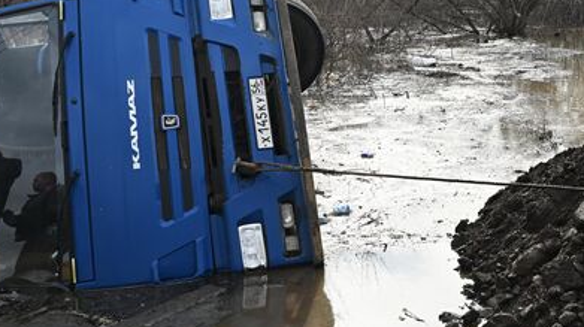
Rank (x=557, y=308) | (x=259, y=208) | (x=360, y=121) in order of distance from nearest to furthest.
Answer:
(x=557, y=308) < (x=259, y=208) < (x=360, y=121)

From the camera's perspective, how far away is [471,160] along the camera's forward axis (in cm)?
851

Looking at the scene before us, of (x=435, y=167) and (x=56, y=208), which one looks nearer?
(x=56, y=208)

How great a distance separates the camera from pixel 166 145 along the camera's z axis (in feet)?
15.7

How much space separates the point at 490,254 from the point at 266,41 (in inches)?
71.7

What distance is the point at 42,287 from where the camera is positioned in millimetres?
4810

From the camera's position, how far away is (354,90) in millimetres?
14759

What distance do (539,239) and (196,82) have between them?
2.07 metres

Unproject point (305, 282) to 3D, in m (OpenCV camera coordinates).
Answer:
(0.08, 0.68, 5.14)

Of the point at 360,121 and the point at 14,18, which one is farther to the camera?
the point at 360,121

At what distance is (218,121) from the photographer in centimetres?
491

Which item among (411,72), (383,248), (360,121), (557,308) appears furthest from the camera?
(411,72)

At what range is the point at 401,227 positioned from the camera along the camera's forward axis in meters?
6.32

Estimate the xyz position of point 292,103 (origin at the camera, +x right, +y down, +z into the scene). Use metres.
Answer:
(0.00, -0.34, 5.06)

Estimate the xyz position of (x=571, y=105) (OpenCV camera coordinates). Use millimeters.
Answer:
(3899, -809, 12244)

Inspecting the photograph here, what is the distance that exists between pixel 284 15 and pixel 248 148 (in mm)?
799

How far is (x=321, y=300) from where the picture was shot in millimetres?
4963

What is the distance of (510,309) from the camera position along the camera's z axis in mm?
4425

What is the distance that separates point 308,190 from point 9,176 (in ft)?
5.17

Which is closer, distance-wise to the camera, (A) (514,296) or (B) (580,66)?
(A) (514,296)

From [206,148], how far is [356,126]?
247 inches

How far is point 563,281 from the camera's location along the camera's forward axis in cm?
426

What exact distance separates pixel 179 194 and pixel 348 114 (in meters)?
7.50
